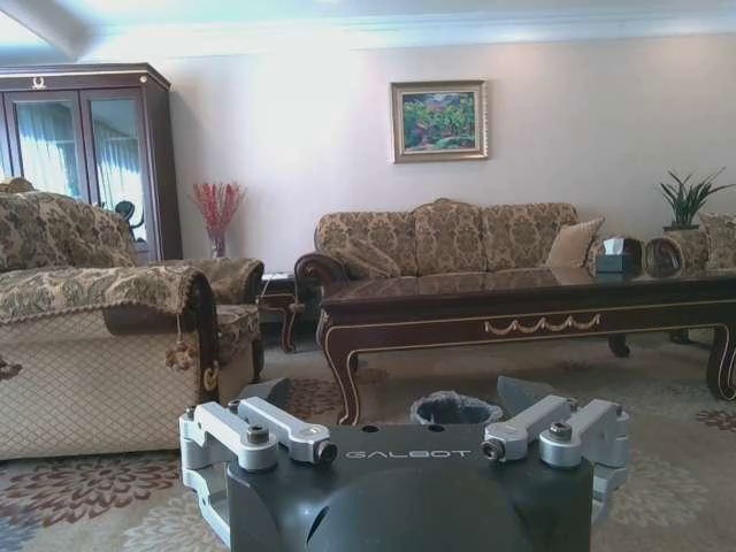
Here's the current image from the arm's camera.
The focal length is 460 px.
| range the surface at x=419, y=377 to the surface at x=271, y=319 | 5 feet |
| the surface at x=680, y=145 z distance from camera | 12 feet |
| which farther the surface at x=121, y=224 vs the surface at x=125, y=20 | The surface at x=125, y=20 |
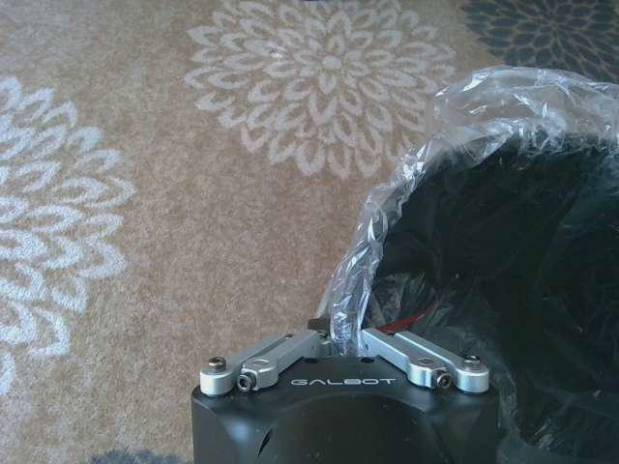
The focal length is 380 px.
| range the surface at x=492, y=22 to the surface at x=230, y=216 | 2 feet |
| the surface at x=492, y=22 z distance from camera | 2 feet |
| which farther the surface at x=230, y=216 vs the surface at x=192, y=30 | The surface at x=192, y=30 |
